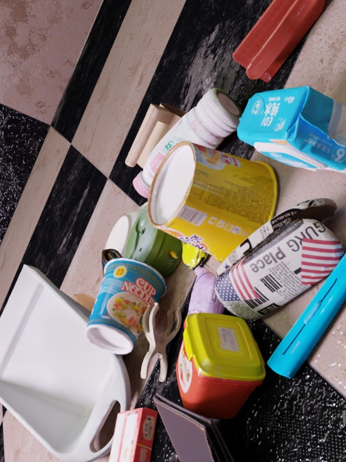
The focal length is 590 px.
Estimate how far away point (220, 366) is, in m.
0.565
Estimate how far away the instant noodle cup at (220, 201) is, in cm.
71.4
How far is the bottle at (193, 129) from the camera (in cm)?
87.5
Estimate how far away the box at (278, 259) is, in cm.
59.2
